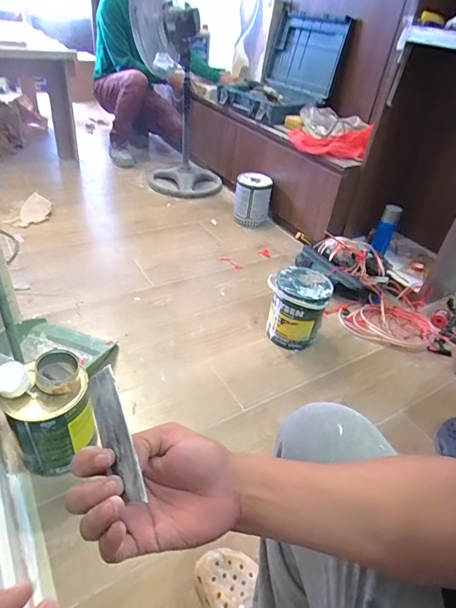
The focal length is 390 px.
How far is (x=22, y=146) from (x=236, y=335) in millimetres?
2031

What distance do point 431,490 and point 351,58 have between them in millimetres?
2122

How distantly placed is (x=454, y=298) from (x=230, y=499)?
1482 millimetres

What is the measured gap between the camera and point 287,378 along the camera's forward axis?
1.141m

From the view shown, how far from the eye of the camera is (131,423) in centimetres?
98.8

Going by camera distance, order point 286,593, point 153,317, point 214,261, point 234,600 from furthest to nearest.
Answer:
1. point 214,261
2. point 153,317
3. point 234,600
4. point 286,593

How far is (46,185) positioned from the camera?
6.876 ft

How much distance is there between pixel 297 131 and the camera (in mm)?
1685

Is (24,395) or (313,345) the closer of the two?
(24,395)

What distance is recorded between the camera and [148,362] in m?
1.136

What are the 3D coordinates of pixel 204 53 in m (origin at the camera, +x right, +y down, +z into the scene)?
(-0.145, -1.535, 2.399)

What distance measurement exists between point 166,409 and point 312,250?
86.8cm

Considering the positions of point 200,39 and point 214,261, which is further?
point 200,39

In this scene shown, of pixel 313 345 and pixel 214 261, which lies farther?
pixel 214 261

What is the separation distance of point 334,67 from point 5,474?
2.045 m

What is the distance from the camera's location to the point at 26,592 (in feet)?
0.774

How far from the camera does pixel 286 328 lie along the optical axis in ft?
3.908

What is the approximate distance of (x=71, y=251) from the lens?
1.563 m

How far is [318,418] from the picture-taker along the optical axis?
0.455 metres

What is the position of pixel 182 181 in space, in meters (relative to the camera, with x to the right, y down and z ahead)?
(-0.250, -0.677, 2.155)

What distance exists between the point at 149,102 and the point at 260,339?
1.760 metres

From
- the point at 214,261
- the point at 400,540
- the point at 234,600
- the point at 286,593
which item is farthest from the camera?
the point at 214,261

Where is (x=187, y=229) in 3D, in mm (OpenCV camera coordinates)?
(-187, -347, 1812)
